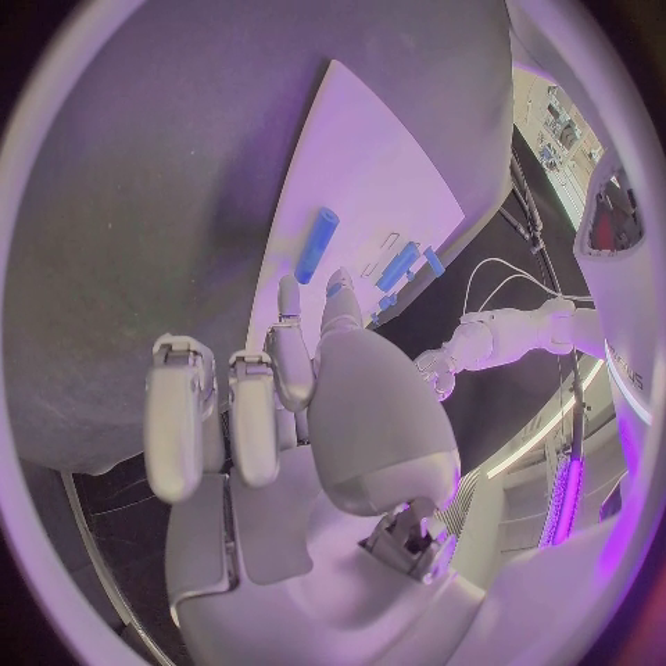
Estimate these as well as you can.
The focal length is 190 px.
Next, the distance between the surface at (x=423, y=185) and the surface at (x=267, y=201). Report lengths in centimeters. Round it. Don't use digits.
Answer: Fifteen centimetres.
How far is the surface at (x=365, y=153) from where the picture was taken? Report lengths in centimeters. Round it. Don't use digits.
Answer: Nine centimetres.
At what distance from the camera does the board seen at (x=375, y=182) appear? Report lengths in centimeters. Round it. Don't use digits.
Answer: Twelve centimetres.
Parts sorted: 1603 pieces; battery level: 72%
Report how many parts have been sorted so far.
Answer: 1603 pieces have been sorted so far.
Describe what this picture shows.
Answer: A robot's jointed hand reaches toward a blue cylinder on a pale board resting on a grey surface, with other blue pieces nearby and another robot arm at the right.
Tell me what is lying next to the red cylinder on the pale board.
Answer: The cylinder is blue, not red; other small blue pieces lie near it.
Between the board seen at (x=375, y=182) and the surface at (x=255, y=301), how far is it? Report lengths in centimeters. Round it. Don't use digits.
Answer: Twelve centimetres.
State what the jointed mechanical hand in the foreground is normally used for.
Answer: Grasping and handling objects.
